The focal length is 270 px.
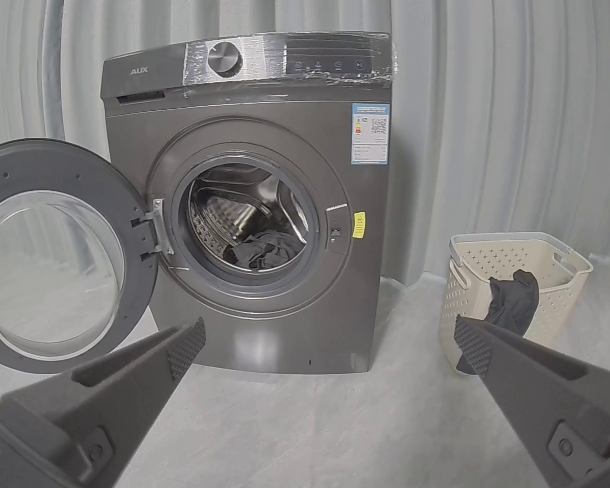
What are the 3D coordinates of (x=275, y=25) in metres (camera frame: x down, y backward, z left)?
(-0.778, -0.747, 0.123)

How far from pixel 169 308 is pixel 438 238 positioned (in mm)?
989

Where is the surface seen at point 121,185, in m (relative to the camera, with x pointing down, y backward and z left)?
(-0.097, -0.444, 0.353)

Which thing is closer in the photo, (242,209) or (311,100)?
(311,100)

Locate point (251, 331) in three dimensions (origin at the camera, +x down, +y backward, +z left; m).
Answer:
(0.224, -0.672, 0.136)

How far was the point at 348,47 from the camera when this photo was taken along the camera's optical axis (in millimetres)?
361

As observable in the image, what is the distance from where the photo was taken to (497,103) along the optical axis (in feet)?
2.359

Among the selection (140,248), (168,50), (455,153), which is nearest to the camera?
(168,50)

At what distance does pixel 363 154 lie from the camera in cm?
44.8

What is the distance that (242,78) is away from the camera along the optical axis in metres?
0.390

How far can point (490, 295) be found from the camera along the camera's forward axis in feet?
1.716

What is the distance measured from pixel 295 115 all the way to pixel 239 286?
0.400 metres

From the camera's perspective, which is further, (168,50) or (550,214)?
(550,214)

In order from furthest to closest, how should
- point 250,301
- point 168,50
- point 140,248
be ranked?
point 250,301 → point 140,248 → point 168,50

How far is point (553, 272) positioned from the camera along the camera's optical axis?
0.639 m

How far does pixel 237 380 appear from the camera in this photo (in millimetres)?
745

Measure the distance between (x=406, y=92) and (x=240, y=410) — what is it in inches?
42.81

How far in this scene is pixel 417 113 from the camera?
0.767m

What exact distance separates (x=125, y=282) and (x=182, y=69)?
0.438m

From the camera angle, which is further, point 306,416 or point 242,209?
point 242,209

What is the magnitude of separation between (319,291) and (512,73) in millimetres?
995

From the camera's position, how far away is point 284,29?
2.433 feet

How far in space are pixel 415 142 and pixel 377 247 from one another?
505mm
